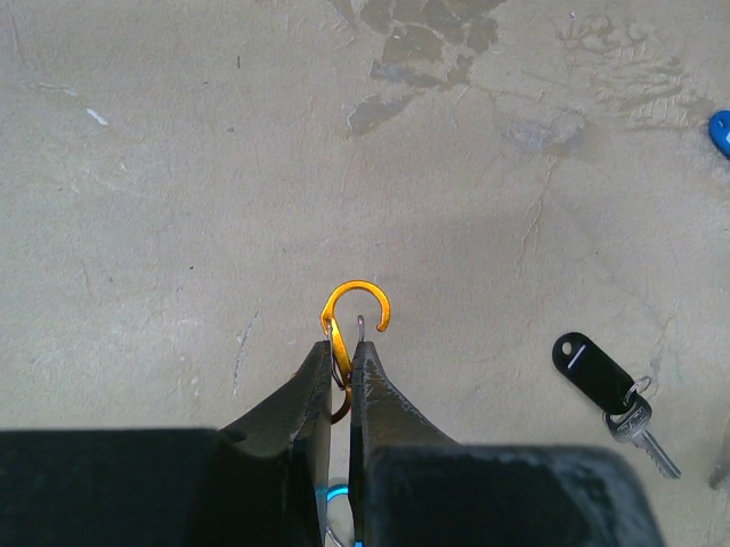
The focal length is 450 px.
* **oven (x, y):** not found
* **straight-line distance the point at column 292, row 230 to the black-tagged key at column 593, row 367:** 0.16 m
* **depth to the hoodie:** not visible
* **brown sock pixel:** can't see any brown sock
